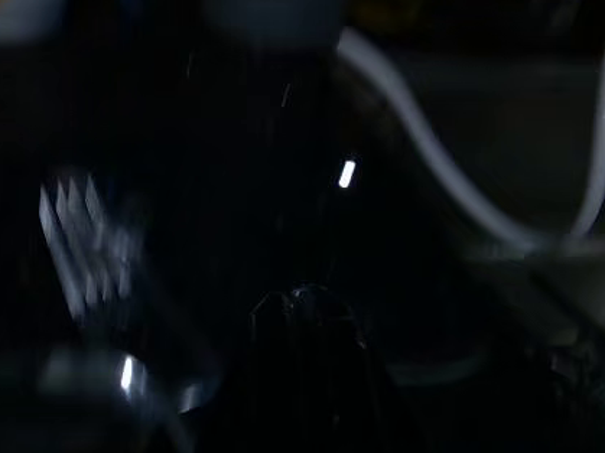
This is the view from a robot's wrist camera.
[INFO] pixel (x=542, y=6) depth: 59cm
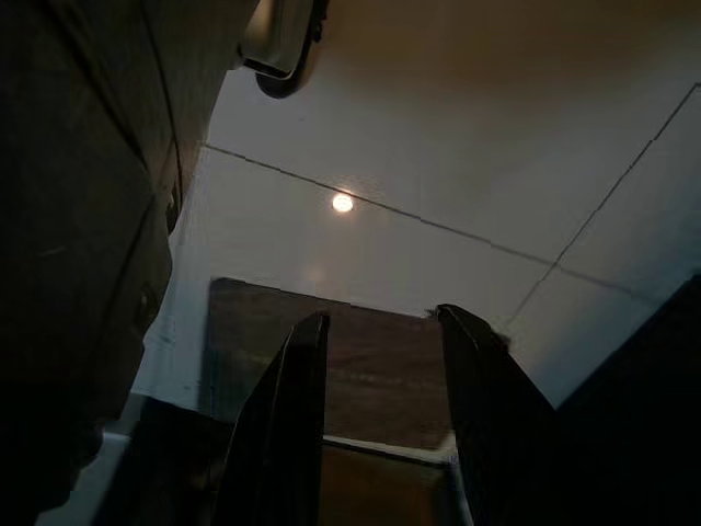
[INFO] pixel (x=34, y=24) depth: 10cm
